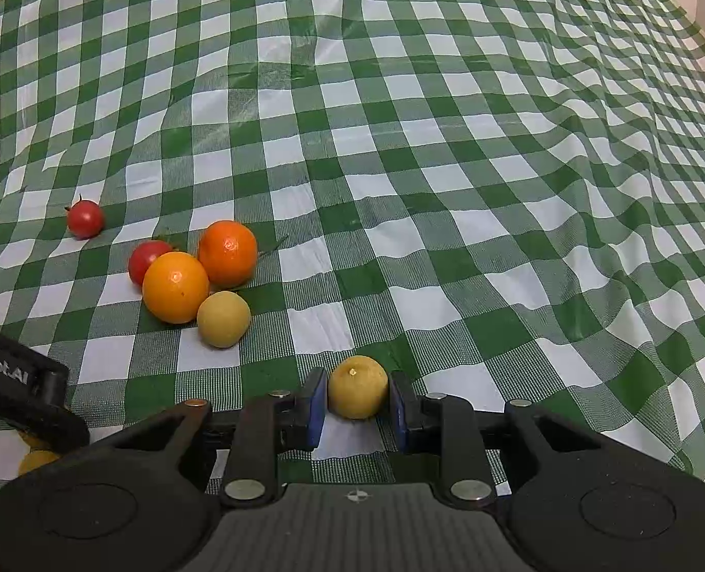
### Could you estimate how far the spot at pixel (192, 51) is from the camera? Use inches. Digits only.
12.0

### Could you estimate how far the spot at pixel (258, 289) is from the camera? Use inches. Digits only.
8.5

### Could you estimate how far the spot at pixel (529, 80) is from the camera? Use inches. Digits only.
13.5

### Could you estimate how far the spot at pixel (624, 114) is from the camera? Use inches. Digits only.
12.7

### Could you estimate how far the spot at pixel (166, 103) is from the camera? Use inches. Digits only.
11.6

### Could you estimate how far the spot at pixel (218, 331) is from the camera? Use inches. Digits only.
7.0

